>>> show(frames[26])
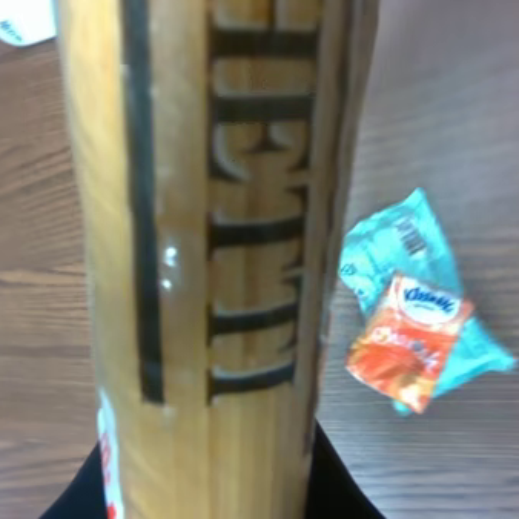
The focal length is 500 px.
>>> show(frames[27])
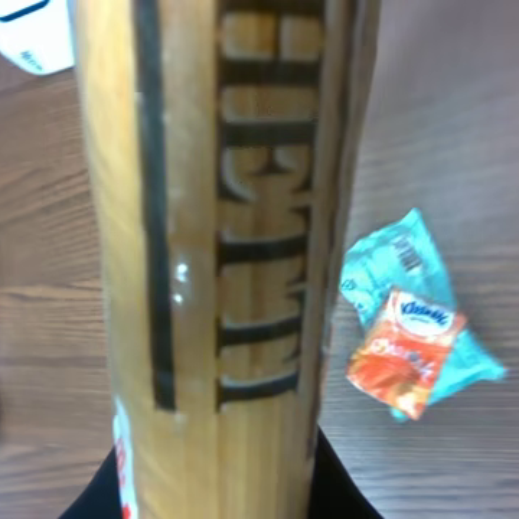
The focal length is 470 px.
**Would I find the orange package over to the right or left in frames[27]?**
Right

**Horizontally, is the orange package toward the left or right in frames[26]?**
Right

